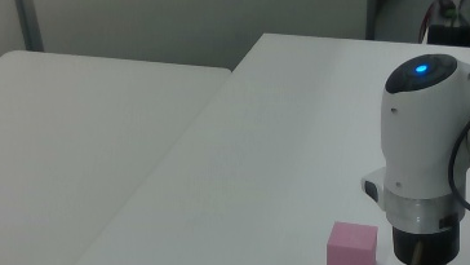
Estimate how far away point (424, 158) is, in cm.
80.3
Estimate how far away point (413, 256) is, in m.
0.89
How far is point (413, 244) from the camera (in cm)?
88.4
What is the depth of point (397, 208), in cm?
86.1
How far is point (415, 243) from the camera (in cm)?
88.3
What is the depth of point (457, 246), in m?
0.90
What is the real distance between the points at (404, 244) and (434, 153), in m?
0.13
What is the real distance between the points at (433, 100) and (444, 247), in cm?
18.9
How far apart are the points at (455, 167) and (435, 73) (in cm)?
10.7
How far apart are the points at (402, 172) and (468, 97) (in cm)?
9.9
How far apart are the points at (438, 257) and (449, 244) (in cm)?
1.9
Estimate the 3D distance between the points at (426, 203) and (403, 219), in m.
0.04
